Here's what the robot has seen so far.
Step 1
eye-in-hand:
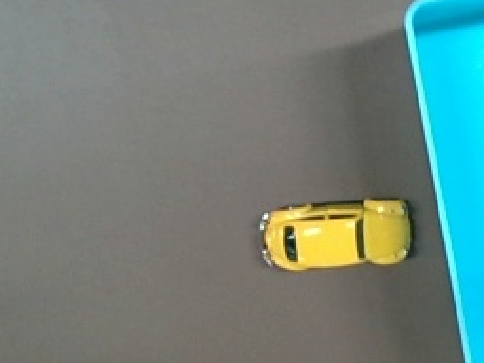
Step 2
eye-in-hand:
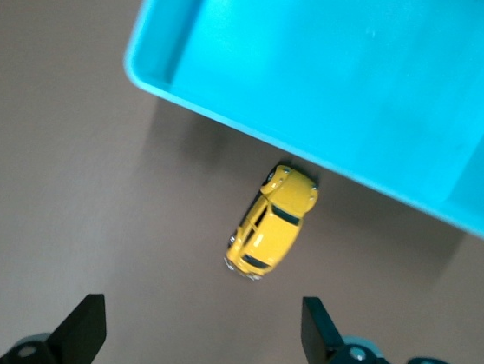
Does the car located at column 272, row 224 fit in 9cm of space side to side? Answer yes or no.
yes

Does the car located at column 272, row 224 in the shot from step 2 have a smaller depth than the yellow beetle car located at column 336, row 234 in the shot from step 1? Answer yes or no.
yes

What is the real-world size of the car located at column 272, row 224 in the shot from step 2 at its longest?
11.2cm

